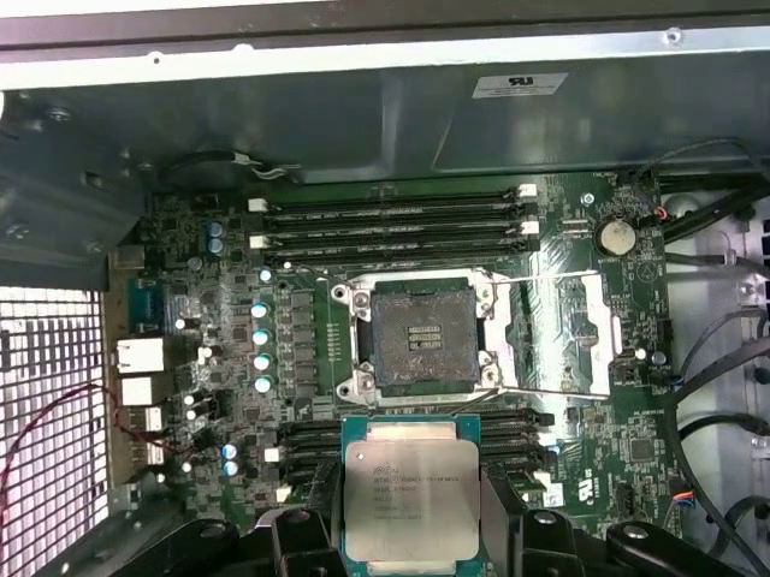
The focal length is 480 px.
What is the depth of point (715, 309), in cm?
28.9
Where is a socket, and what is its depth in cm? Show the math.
Pixel: (421, 338)
Edges: (374, 343), (476, 338)
Apparent size = √((476 − 374)² + (343 − 338)²) = 102 px
Actual size ≈ 5.8 cm
Distance = focal length × actual size ÷ apparent size = 480 × 5.8 ÷ 102 = 27.3 cm
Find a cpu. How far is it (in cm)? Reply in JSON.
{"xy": [412, 487], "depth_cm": 15.1}
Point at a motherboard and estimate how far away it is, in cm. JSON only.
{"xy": [182, 241], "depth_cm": 27.3}
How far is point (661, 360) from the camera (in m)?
0.272
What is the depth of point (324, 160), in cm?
24.3
